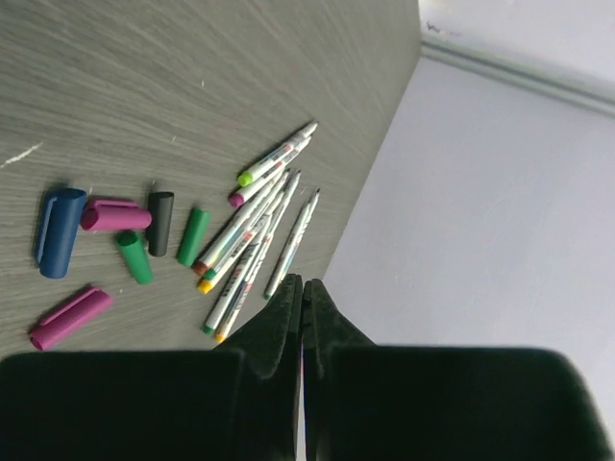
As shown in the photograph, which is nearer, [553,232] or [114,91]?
[114,91]

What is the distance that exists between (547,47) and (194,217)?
2.017ft

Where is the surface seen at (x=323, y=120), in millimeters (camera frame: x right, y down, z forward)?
(17, -117, 441)

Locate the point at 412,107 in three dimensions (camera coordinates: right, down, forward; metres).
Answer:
(0.196, -0.230, 0.774)

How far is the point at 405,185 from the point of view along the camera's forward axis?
78.1 centimetres

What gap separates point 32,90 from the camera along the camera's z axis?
5.96 inches

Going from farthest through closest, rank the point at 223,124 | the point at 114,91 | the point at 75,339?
the point at 223,124 → the point at 75,339 → the point at 114,91

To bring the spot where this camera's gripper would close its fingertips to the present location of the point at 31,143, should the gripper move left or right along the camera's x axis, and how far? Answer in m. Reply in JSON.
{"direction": "left", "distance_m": 0.105}

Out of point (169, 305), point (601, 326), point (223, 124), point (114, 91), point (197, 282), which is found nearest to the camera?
point (114, 91)

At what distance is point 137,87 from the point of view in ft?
0.65

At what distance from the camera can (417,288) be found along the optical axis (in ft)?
2.57

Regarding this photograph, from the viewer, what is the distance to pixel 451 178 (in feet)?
2.49

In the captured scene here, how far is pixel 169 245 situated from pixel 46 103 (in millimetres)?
134

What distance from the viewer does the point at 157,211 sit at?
0.772ft

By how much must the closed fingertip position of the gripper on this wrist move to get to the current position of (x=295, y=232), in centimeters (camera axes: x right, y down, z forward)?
(-1.2, -1.6, 35.4)

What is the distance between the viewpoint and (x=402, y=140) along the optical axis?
0.78 m

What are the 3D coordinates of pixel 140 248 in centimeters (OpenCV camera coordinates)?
(-9.4, 1.0, 23.3)

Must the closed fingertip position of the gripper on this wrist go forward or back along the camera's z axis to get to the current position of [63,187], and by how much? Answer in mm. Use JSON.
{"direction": "forward", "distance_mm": 33}

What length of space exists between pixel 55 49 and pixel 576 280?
80.4cm

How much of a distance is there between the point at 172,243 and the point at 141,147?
0.273ft

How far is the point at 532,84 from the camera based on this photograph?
2.334 feet

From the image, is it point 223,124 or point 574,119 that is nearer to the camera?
point 223,124

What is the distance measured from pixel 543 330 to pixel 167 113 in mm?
746

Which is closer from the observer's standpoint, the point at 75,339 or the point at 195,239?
the point at 75,339

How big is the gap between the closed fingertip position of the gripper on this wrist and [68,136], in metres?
0.12

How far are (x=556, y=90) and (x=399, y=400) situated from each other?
2.708ft

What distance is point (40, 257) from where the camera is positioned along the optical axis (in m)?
0.18
